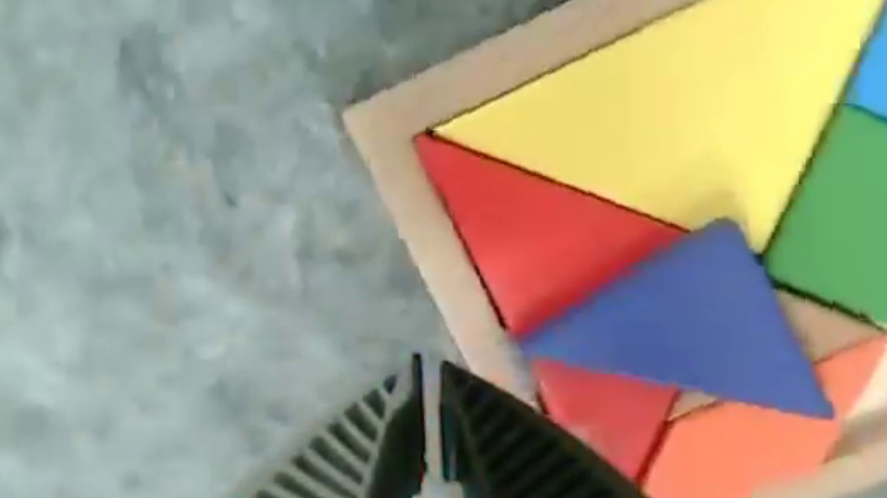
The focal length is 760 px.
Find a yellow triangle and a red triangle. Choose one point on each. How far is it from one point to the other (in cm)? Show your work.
Yellow triangle: pixel (689, 122), depth ~ 14.9 cm
Red triangle: pixel (546, 243), depth ~ 15.5 cm
Offset in the image plane ~ 3.6 cm
Depth offset = 15.5 - 14.9 = 0.6 cm
Total distance = sqrt(offset in the image plane**2 + depth offset**2) = sqrt(3.6**2 + 0.6**2) = 3.6 cm
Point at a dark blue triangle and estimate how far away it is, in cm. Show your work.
Position in the image: (694, 319)
Opposite edges: (675, 385), (711, 223)
Size in the image = sqrt((711 - 675)**2 + (385 - 223)**2) = 166 px
Actual size ~ 3.5 cm
Distance = focal length * actual size / size in the image = 760 * 3.5 / 166 = 16.0 cm
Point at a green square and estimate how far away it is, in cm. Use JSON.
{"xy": [886, 200], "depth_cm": 15.4}
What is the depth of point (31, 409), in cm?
17.4
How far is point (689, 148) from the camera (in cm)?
15.0
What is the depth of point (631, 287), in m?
0.155
